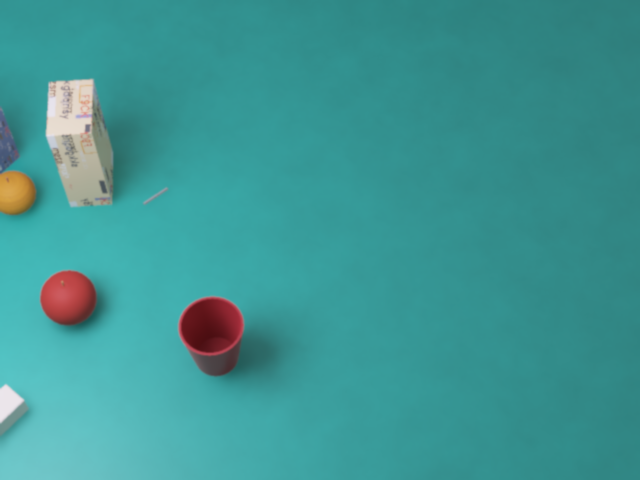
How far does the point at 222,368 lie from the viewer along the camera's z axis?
4.952 ft

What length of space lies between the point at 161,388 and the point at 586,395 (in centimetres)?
54.3

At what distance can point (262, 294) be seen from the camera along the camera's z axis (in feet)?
5.235

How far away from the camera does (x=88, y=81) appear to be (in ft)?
5.130

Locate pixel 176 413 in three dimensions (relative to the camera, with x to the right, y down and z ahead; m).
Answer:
(-0.182, 0.220, 1.509)

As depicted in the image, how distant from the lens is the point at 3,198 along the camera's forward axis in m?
1.617

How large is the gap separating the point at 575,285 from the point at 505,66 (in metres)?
0.379

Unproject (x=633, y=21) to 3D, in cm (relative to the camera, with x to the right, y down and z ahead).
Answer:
(48.2, -33.6, 183.5)

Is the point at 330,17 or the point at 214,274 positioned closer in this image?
the point at 214,274

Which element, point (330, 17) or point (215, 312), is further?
point (330, 17)

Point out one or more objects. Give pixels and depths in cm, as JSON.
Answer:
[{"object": "cup", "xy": [212, 334], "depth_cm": 155.2}]

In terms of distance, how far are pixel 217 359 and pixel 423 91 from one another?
0.549 m

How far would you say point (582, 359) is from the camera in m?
1.545

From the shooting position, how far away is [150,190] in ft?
5.514

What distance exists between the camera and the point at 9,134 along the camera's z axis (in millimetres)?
1659

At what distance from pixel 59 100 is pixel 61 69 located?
0.260 meters

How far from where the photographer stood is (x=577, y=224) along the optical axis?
1.650 meters

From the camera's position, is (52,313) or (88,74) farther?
(88,74)
